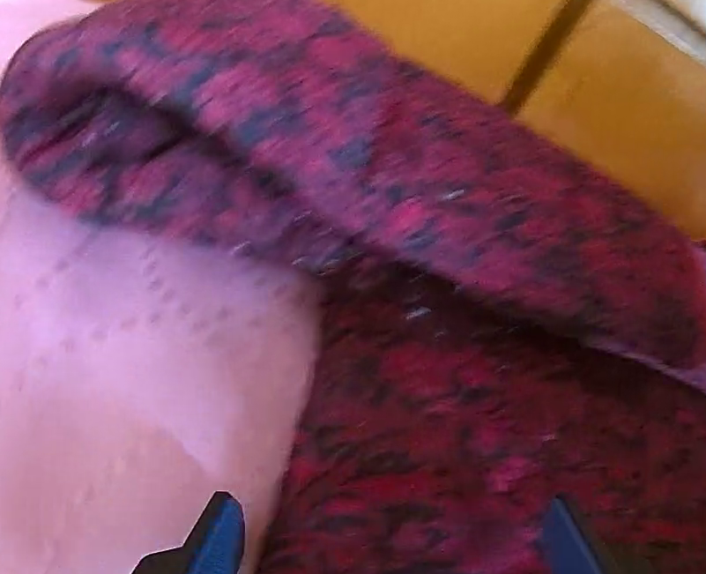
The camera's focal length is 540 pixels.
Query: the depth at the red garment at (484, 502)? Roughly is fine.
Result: 13 cm.
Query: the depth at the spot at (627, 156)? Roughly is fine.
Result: 42 cm.
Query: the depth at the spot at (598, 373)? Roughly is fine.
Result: 18 cm.
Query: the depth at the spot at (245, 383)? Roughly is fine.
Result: 15 cm.
